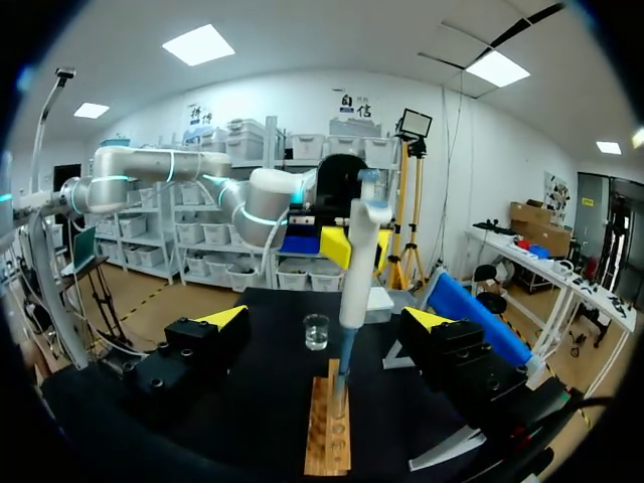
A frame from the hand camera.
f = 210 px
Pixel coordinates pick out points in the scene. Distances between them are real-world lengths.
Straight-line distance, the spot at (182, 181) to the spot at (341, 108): 2.126 meters.
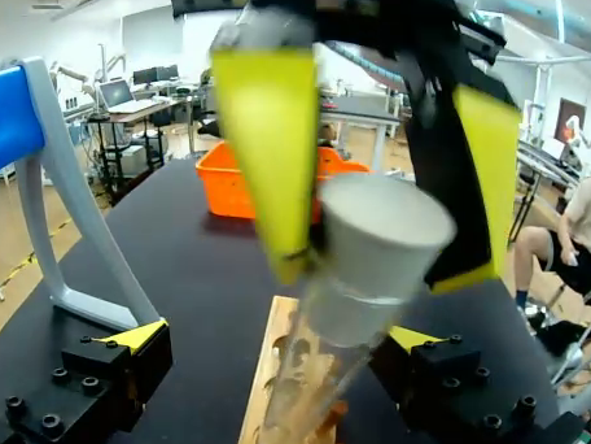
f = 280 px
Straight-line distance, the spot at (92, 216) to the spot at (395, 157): 3.794 meters.
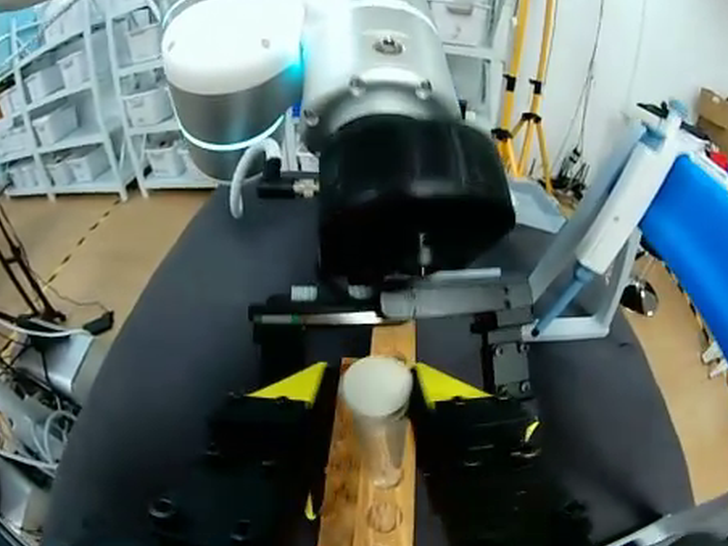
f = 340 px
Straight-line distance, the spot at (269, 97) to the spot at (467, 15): 1.525 meters.
